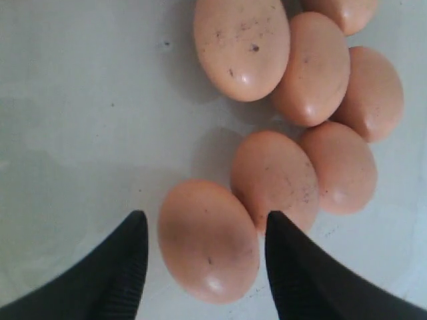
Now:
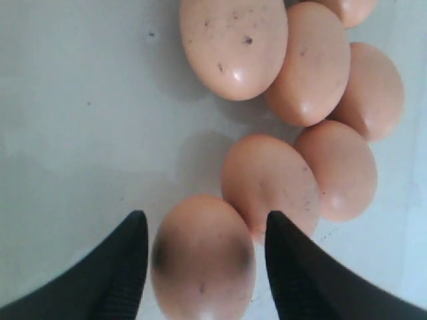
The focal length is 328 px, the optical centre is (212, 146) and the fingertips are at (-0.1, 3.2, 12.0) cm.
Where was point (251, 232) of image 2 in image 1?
[255, 222]
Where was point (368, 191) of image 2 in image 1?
[369, 188]
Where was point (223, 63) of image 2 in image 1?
[233, 69]
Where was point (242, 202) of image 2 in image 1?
[248, 193]
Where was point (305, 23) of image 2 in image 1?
[307, 32]
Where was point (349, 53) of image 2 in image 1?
[349, 59]
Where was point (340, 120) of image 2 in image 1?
[341, 121]
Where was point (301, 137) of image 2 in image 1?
[305, 135]
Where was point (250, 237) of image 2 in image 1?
[254, 225]
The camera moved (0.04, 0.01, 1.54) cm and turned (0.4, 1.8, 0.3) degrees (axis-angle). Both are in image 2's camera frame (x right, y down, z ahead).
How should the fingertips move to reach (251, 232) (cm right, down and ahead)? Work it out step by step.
In image 1: (255, 222)
Lens distortion: small
Without the rotation = (255, 222) rotated by (-0.4, -1.8, -0.3) degrees = (245, 224)
Disparity in y = 224 - 232 = -8 px, too small to triangulate
Estimated depth ≈ 13.2 cm
Right of the camera = (x - centre x) * depth / focal length = (251 - 212) * 13.2 / 328 = 1.6 cm
Down from the camera = (y - centre y) * depth / focal length = (232 - 146) * 13.2 / 328 = 3.5 cm
Offset = (right, down, depth) - fingertips = (1.6, 3.5, 13.2) - (-0.1, 3.2, 12.0) = (1.7, 0.3, 1.2) cm
Between the fingers? maybe
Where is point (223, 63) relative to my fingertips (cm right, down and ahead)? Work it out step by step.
In image 1: (233, 69)
Lens distortion: small
Without the rotation = (233, 69) rotated by (-0.4, -1.8, -0.3) degrees = (222, 71)
Disparity in y = 71 - 63 = 8 px, too small to triangulate
Estimated depth ≈ 11.9 cm
Right of the camera = (x - centre x) * depth / focal length = (223 - 212) * 11.9 / 328 = 0.4 cm
Down from the camera = (y - centre y) * depth / focal length = (63 - 146) * 11.9 / 328 = -3.0 cm
Offset = (right, down, depth) - fingertips = (0.4, -3.0, 11.9) - (-0.1, 3.2, 12.0) = (0.5, -6.2, -0.1) cm
Between the fingers? no
